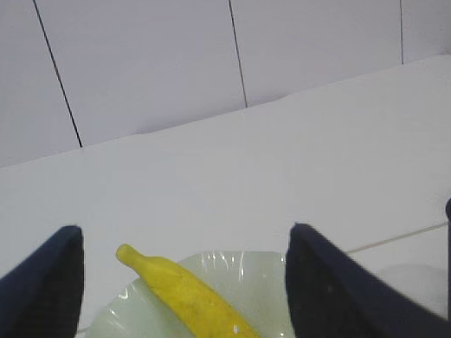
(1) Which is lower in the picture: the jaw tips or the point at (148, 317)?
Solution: the point at (148, 317)
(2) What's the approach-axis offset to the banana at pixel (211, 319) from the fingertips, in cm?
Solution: 16.8 centimeters
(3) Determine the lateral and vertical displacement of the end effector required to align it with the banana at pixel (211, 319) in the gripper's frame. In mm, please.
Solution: 25 millimeters to the right and 182 millimeters down
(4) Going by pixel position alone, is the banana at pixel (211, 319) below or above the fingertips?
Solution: below
